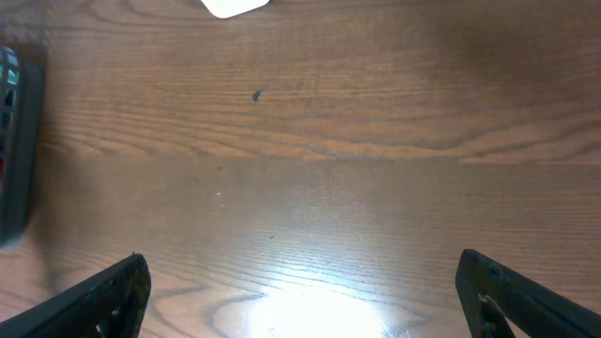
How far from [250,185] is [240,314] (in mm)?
172

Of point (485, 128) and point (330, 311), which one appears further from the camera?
point (330, 311)

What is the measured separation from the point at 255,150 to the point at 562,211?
35.2 centimetres

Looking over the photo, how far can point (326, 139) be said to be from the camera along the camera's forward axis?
1.268ft

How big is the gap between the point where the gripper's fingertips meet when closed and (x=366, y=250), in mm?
288

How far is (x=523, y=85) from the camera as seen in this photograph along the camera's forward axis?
330mm

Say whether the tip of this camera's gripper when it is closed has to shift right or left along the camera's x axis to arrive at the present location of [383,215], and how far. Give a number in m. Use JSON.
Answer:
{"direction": "right", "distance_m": 0.102}

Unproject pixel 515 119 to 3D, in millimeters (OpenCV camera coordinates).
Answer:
(237, -52, 330)

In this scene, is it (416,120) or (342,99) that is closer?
(416,120)

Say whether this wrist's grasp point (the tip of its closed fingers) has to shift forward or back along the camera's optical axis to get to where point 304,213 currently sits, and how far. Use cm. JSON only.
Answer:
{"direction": "forward", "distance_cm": 29.3}

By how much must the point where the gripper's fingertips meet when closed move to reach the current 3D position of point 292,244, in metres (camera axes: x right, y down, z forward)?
(-0.006, 0.063, 0.294)

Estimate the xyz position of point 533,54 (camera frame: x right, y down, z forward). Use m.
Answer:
(0.258, -0.123, 0.329)

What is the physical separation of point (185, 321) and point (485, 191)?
421mm

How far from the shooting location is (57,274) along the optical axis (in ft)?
1.624

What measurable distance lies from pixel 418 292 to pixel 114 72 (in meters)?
0.547

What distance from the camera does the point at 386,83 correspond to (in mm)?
371

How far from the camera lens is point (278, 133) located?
0.405 meters

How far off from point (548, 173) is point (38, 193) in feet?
2.430

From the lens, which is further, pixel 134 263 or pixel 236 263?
pixel 236 263

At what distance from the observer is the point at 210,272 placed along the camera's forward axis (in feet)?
1.373

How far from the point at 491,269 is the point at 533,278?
12.56 inches

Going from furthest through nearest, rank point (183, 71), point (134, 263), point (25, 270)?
1. point (25, 270)
2. point (183, 71)
3. point (134, 263)

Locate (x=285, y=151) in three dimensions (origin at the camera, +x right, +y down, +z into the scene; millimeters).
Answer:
(-15, -21, 400)

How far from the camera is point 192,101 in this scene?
0.446 m

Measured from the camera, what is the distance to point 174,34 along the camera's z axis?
464 mm

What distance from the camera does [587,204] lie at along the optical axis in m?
0.307

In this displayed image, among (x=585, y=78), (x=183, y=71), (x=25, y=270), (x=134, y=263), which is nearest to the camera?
(x=134, y=263)
